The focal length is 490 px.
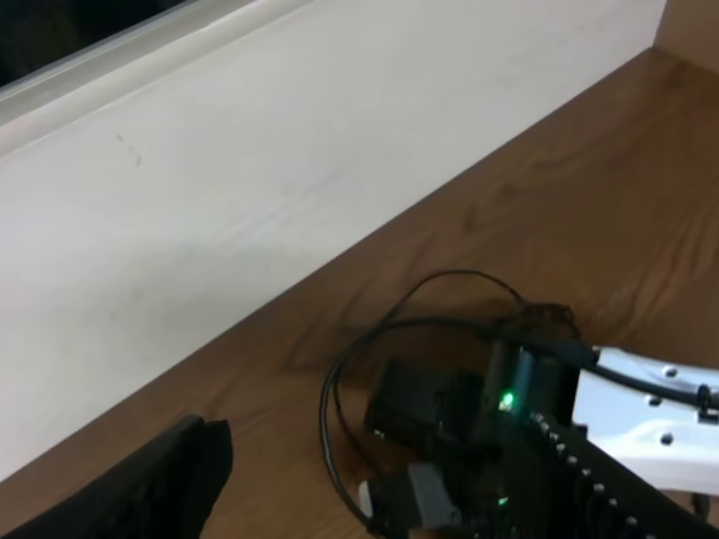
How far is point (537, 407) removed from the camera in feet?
0.888

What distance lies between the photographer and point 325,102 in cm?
54.6

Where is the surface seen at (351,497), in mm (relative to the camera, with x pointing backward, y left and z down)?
(-516, 9, 243)

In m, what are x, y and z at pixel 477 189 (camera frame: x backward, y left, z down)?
(-0.767, -0.186, -0.127)

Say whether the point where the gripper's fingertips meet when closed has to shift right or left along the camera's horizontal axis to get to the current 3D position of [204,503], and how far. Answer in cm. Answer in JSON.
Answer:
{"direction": "left", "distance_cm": 3.1}

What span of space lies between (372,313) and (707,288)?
433mm

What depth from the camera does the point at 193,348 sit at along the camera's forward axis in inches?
26.26

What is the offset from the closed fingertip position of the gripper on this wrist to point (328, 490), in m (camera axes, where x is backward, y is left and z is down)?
(-0.446, 0.035, 0.212)

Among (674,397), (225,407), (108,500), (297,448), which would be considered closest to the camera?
(108,500)

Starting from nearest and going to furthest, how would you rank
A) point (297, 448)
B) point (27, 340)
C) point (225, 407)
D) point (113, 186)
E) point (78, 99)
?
point (78, 99) → point (113, 186) → point (27, 340) → point (297, 448) → point (225, 407)

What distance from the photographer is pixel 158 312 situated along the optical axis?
1.934ft

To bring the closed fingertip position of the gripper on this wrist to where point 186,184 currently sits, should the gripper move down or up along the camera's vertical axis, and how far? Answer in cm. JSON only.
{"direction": "up", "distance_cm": 12.1}

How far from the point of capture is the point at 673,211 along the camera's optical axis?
26.91 inches

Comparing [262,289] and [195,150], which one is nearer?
[195,150]

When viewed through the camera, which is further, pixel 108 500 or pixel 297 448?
pixel 297 448

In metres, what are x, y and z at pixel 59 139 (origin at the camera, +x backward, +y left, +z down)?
(-0.407, 0.250, -0.108)

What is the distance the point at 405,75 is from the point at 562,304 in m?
0.353

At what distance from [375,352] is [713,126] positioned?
0.662 metres

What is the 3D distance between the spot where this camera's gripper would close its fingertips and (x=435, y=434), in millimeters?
247

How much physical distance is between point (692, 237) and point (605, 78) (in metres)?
0.378

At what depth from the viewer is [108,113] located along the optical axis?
0.416 metres

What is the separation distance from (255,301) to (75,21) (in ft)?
1.262

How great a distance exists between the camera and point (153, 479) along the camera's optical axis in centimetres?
7.2

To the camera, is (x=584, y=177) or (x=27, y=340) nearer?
(x=27, y=340)

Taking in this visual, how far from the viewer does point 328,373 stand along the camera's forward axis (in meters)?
0.625

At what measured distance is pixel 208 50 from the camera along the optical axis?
438 mm

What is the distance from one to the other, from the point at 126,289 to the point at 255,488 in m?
0.267
